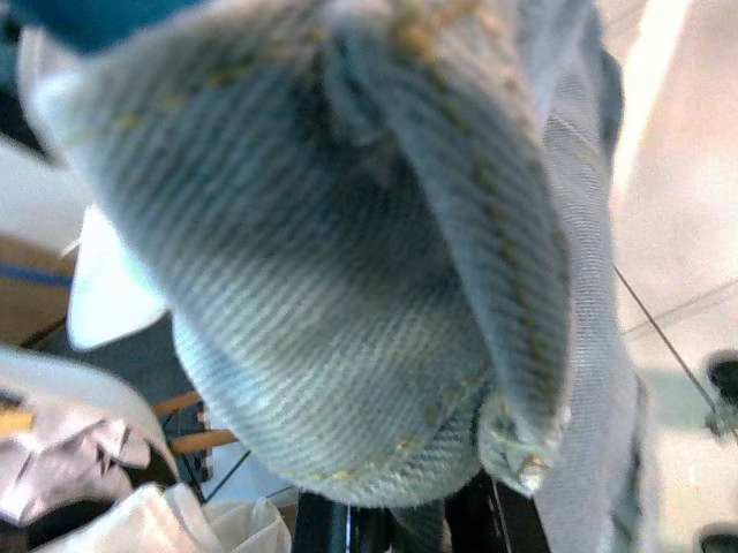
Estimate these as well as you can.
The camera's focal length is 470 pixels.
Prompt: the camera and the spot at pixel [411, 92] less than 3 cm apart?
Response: no

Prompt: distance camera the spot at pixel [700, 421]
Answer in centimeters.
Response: ~65.1 cm

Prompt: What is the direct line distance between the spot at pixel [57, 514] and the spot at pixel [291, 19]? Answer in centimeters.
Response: ~51.3 cm

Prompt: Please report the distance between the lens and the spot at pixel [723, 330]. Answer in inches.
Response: ~26.8 in

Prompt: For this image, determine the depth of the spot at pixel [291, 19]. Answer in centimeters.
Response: ~4.6 cm

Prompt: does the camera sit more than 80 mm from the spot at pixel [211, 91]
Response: no

